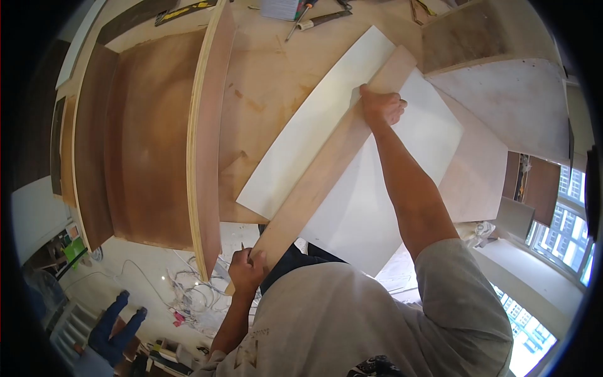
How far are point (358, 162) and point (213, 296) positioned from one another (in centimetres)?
158.8

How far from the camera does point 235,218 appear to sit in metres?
0.470

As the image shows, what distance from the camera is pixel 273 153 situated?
440 millimetres

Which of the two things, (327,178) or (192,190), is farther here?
(327,178)

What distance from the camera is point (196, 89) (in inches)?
9.67

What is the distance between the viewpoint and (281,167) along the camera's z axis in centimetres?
45.2

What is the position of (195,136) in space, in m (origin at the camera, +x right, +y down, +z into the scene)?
(-0.180, -0.093, 0.268)

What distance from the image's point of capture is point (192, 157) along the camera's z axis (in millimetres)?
274

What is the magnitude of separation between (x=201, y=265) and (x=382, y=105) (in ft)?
1.693

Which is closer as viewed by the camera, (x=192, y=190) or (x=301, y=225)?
(x=192, y=190)

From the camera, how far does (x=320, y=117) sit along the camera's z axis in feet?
1.434

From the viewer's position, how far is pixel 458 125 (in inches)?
20.59

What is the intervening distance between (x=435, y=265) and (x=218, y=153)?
474mm

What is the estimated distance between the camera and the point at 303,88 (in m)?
0.418

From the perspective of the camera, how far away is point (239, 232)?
4.472 ft

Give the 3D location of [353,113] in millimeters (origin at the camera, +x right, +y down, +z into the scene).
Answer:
(120, -204, 448)

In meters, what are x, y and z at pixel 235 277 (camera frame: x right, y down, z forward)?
(-0.178, 0.211, 0.433)

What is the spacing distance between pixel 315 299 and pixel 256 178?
0.299 metres

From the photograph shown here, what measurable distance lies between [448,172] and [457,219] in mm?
252

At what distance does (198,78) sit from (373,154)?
439mm

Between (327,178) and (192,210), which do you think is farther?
(327,178)
